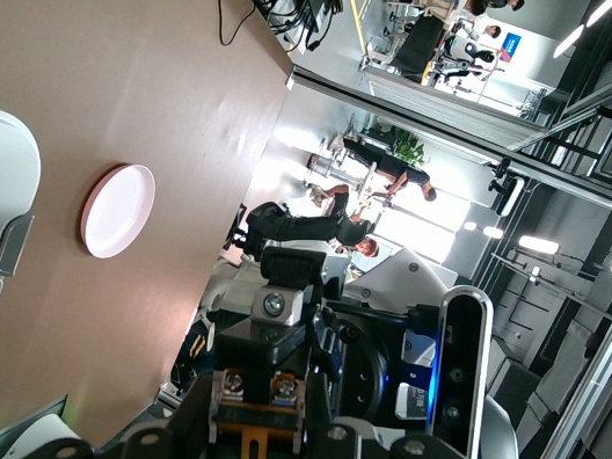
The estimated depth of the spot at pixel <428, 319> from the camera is 26.0 cm.
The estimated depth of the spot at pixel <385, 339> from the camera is 26.7 cm.
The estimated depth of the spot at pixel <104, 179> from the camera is 75.3 cm.
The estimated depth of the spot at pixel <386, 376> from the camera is 26.7 cm.
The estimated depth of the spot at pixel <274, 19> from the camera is 116.3 cm.
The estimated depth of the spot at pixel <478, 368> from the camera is 23.1 cm.
